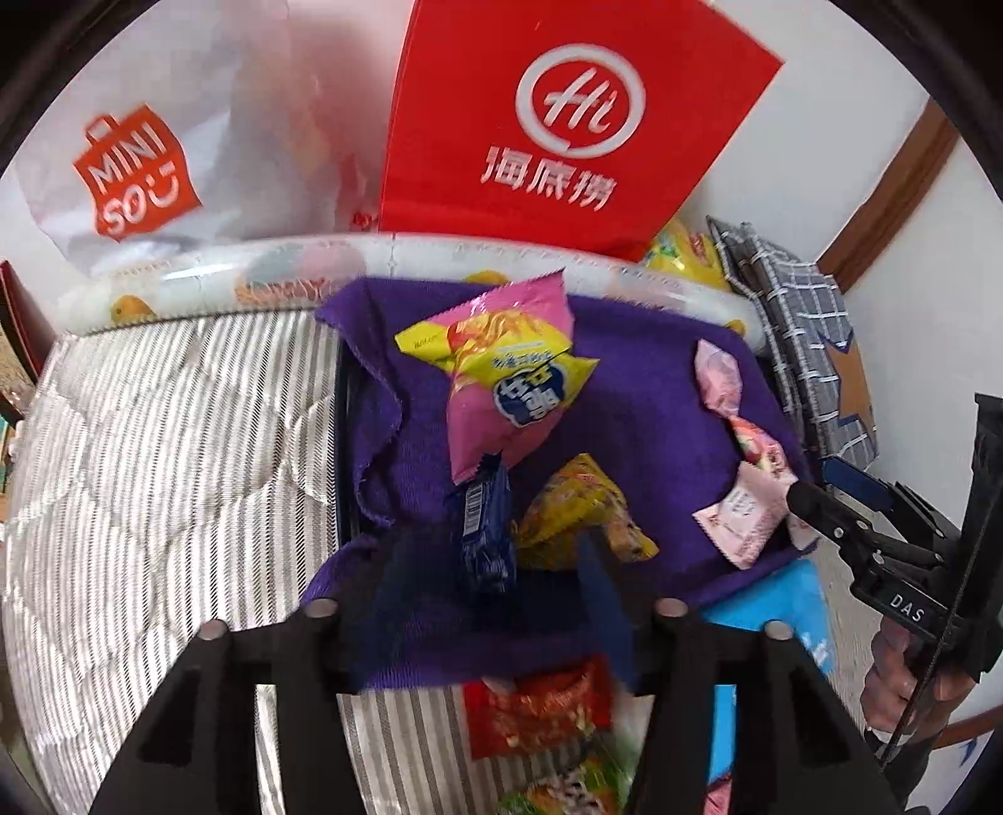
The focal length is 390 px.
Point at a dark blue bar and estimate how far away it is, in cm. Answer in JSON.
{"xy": [486, 533], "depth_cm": 14.1}
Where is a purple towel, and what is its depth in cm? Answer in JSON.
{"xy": [652, 402], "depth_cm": 26.3}
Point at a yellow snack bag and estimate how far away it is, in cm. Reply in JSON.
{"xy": [577, 508], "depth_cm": 16.3}
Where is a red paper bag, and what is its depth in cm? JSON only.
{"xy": [565, 120], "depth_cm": 18.1}
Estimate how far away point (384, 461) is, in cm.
18.2
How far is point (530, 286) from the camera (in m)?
0.206
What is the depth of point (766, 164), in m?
0.296
